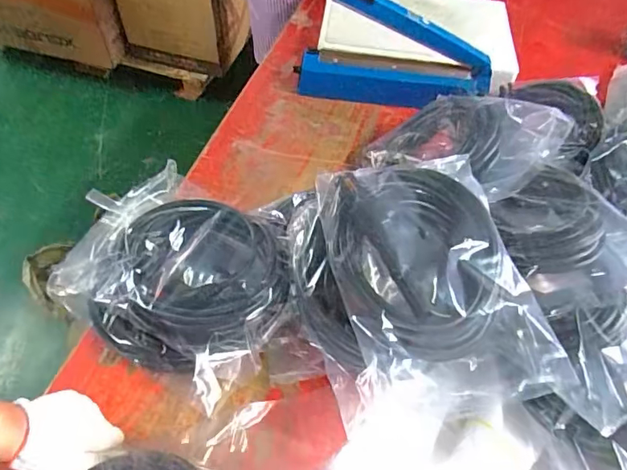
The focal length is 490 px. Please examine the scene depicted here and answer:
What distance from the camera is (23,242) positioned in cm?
167.2

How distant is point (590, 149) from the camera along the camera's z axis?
32.71 inches

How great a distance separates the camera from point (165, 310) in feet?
2.073

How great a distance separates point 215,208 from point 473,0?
915 mm

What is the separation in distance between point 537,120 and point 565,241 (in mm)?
190

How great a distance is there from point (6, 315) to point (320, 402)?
126.3 cm

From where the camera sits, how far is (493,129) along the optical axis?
776 mm

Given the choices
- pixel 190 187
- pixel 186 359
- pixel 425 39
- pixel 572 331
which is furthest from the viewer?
pixel 425 39

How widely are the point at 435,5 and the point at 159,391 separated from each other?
108.0 cm

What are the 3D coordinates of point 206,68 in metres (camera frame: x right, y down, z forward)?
(-0.430, -0.670, 1.964)

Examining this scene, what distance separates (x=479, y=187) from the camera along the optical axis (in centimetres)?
71.0

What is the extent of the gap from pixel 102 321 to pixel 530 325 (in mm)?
561

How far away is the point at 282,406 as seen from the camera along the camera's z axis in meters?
0.668

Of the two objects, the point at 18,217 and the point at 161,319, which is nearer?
the point at 161,319

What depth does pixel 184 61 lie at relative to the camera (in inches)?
76.95

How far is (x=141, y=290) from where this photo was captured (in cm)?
64.6

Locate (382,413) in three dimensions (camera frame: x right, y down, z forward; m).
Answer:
(0.098, 0.253, 0.692)

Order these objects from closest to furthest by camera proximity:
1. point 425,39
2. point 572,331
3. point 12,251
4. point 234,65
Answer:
point 572,331 < point 425,39 < point 12,251 < point 234,65

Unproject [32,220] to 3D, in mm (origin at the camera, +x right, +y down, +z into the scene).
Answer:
(-1004, -53, 1739)

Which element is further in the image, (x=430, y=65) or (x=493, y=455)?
(x=430, y=65)

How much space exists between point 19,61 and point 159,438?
78.06 inches

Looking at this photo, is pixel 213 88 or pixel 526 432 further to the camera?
pixel 213 88

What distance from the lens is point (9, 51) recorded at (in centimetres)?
201.7
